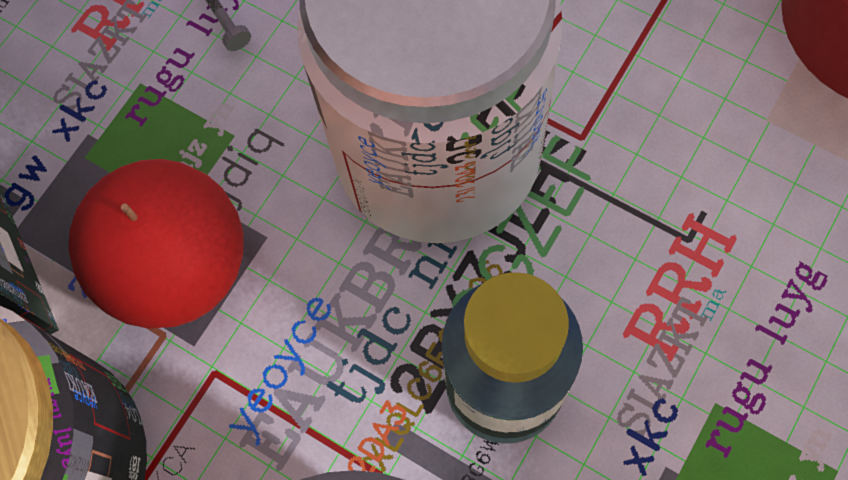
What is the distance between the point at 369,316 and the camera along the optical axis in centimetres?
39.6

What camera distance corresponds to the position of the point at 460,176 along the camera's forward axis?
0.336m

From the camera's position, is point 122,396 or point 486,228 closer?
point 122,396

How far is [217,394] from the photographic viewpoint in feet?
1.276

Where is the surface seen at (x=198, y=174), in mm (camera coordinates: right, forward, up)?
(-82, 372, 24)

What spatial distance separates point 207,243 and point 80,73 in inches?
4.99

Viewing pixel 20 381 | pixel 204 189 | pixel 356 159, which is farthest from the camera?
pixel 204 189

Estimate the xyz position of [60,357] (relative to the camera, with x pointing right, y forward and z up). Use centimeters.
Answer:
(-11.2, 31.7, -3.6)

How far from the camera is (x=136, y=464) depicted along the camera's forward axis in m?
0.364

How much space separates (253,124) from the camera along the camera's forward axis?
424mm

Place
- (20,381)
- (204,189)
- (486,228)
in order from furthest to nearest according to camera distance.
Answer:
(486,228) > (204,189) > (20,381)

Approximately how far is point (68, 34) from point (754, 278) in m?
0.302

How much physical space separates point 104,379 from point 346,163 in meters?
0.113

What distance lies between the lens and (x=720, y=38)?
0.428 metres

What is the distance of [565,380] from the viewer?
31.5 cm

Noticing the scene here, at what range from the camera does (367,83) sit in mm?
293

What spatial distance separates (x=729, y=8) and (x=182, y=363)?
0.267m

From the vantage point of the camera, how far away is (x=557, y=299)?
11.70 inches

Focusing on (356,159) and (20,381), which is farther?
(356,159)

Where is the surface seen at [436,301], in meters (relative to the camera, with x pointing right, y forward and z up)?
(0.005, 0.397, -0.024)

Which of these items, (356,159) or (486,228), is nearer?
(356,159)

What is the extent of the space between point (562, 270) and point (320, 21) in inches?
5.91

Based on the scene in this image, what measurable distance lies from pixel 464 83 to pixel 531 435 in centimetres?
14.3
